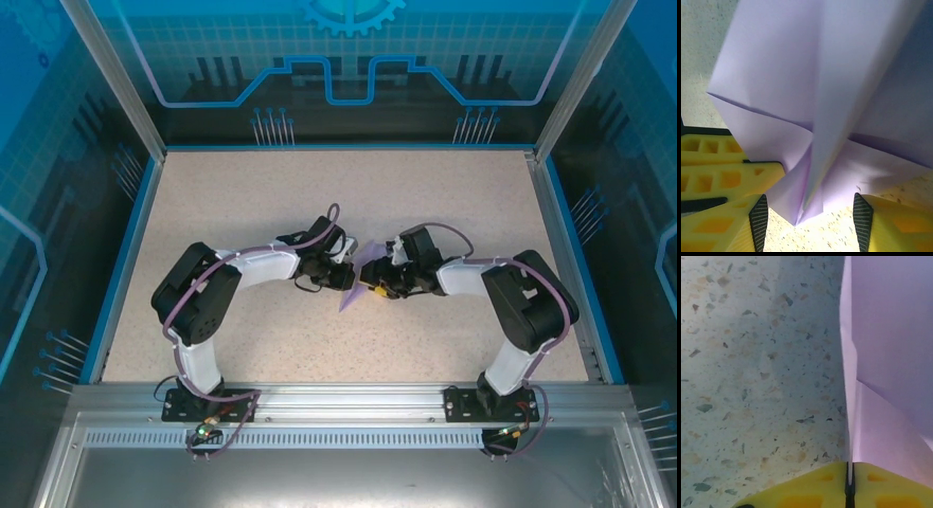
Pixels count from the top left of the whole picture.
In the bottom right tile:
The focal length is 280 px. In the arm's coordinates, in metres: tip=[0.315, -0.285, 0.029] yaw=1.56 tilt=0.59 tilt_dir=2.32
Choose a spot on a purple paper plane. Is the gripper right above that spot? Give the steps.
Purple paper plane: at (932, 310)
Where the gripper would land: (830, 458)
Offset right in the picture ≈ 0.048 m
Offset up in the picture ≈ 0.061 m
Picture right, in the arm's axes = (cos(yaw), sin(yaw)) = (cos(1.56), sin(1.56)) = (0.011, 1.000)
Picture up, in the arm's axes = (-sin(yaw), cos(yaw)) = (-1.000, 0.011)
Move = offset right × picture right + offset up × picture up = 0.048 × (0.011, 1.000) + 0.061 × (-1.000, 0.011) = (-0.060, 0.049) m
Target = tip + move = (0.315, -0.285) + (-0.060, 0.049) = (0.255, -0.236) m
Length of the move = √((-0.060)² + 0.049²) = 0.077 m
Lined up (within 0.02 m)? 0.077 ≥ 0.02, so no
